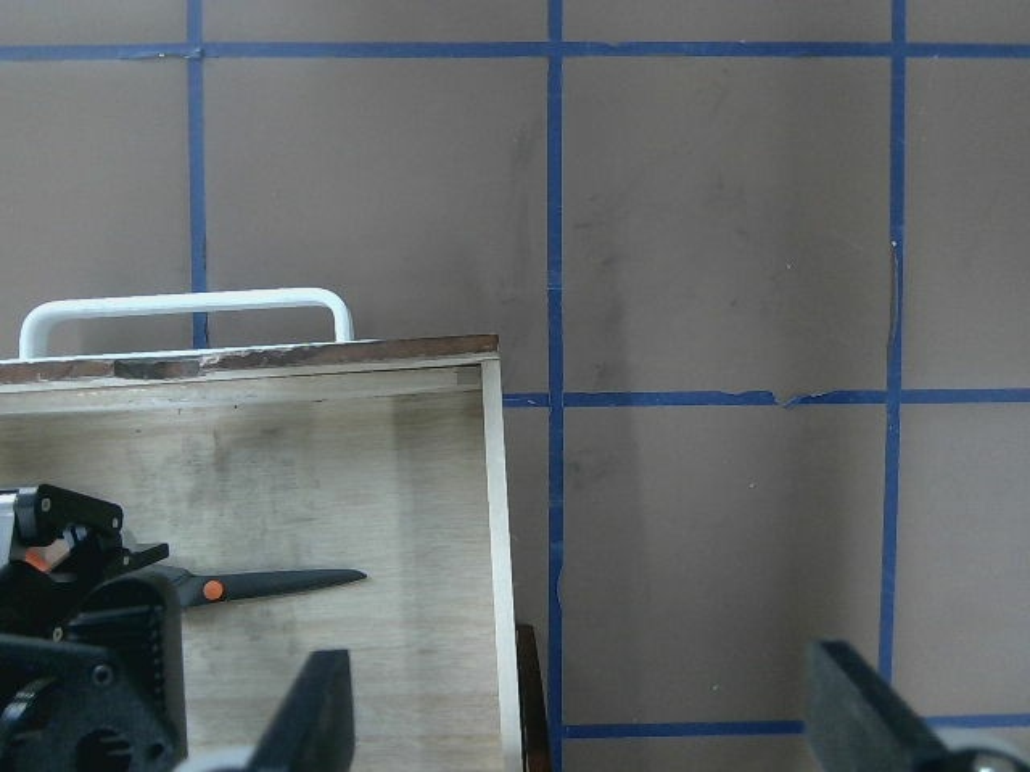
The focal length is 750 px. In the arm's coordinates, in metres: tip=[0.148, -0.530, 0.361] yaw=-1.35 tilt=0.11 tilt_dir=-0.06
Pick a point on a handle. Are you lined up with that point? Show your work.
Handle: at (41, 320)
Spot straight below the gripper: (525, 472)
Error right in the image ≈ -0.243 m
Error up in the image ≈ 0.099 m
Image right, in the arm's axes = (cos(yaw), sin(yaw)) = (cos(-1.35), sin(-1.35)) = (0.219, -0.976)
Image up, in the arm's axes = (-sin(yaw), cos(yaw)) = (0.976, 0.219)
Move = error right · image right + error up · image up = -0.243 · (0.219, -0.976) + 0.099 · (0.976, 0.219) = (0.043, 0.259) m
Target = tip + move = (0.148, -0.530) + (0.043, 0.259) = (0.191, -0.271) m
Distance to move = √(0.043² + 0.259²) = 0.263 m
Lined up (within 0.02 m)? 0.263 ≥ 0.02, so no
